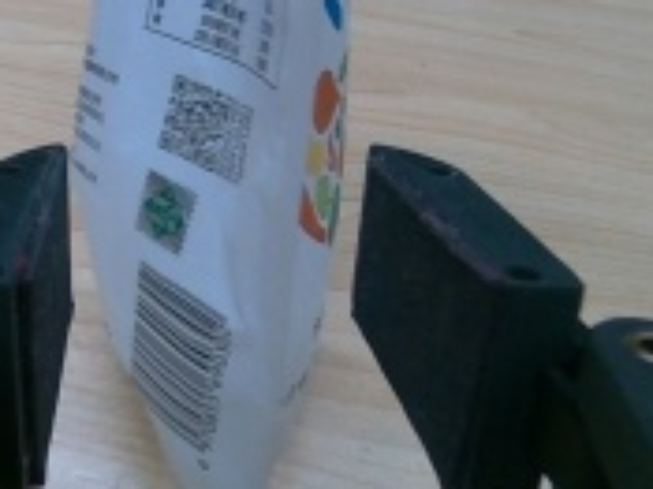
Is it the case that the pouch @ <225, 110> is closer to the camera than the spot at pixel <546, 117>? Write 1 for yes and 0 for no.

1

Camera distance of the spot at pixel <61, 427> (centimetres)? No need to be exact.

The range from the camera to the spot at pixel <61, 427> is 18 cm.

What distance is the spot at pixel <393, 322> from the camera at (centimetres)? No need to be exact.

From the lens, the spot at pixel <393, 322> is about 10 cm away.

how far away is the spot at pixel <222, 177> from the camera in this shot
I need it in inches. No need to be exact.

The spot at pixel <222, 177> lies at roughly 6 in from the camera.

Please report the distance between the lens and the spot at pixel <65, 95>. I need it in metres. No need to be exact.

The spot at pixel <65, 95> has a depth from the camera of 0.28 m.

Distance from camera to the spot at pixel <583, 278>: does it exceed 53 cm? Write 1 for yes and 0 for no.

0

